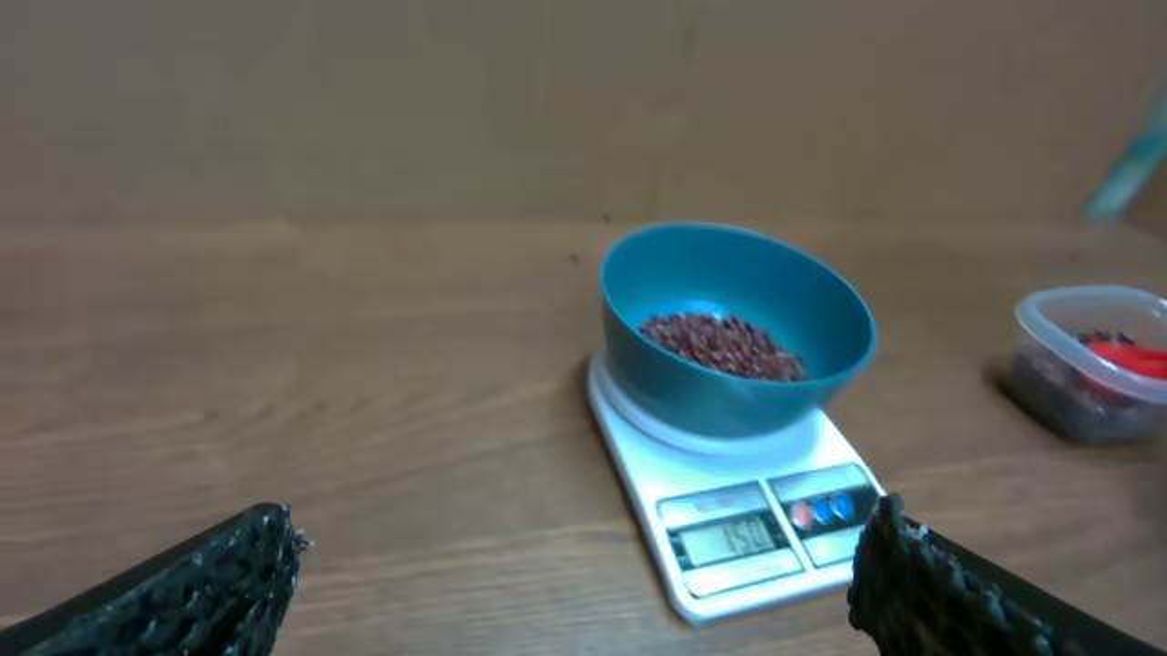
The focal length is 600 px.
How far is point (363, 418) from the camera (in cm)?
37.9
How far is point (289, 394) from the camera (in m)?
0.387
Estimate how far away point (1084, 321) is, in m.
0.505
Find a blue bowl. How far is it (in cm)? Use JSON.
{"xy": [682, 266], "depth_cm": 43.3}
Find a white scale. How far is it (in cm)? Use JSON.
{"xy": [752, 503], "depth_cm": 33.8}
